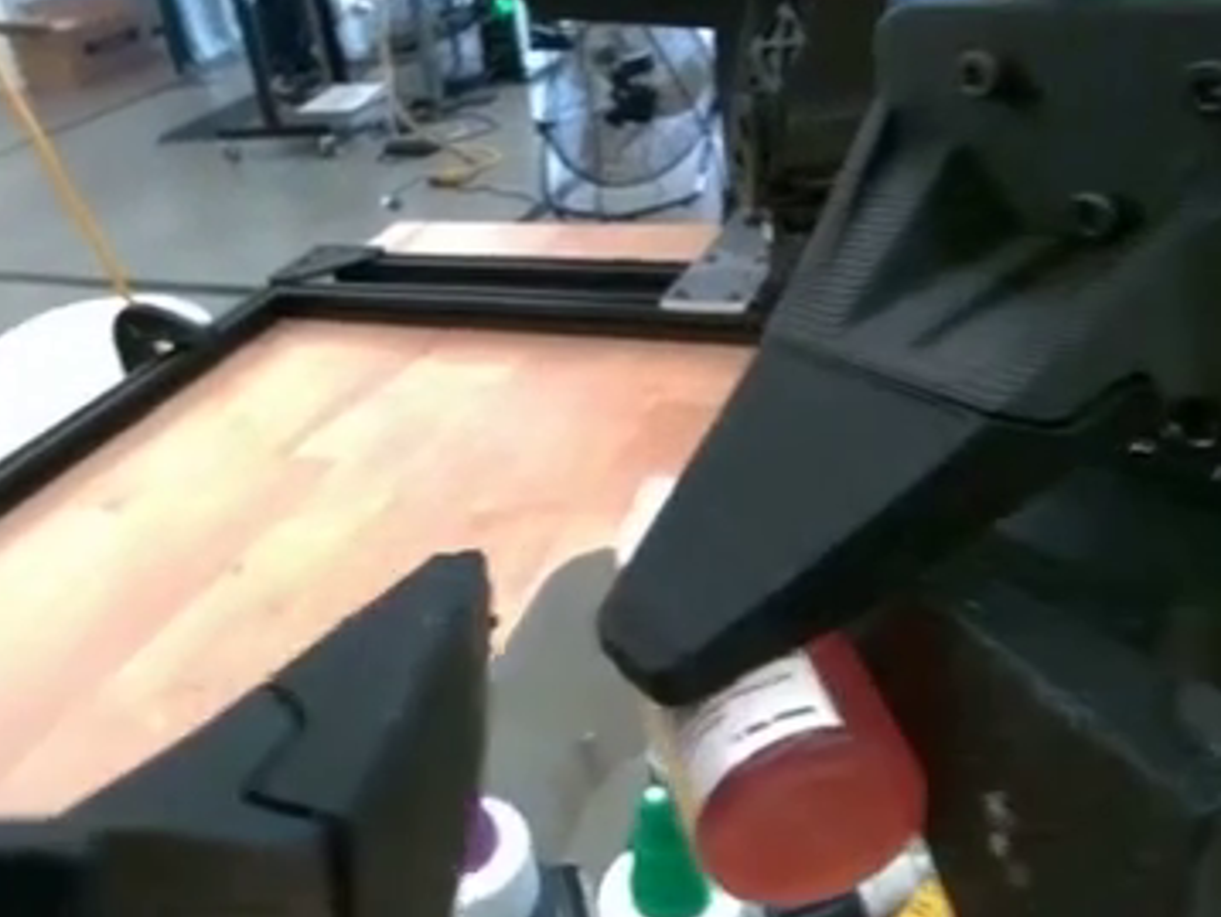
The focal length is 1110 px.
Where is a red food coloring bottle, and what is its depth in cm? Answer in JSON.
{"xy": [792, 785], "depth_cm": 8.6}
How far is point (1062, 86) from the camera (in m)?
0.105
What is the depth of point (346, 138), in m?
4.290
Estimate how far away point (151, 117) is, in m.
4.948
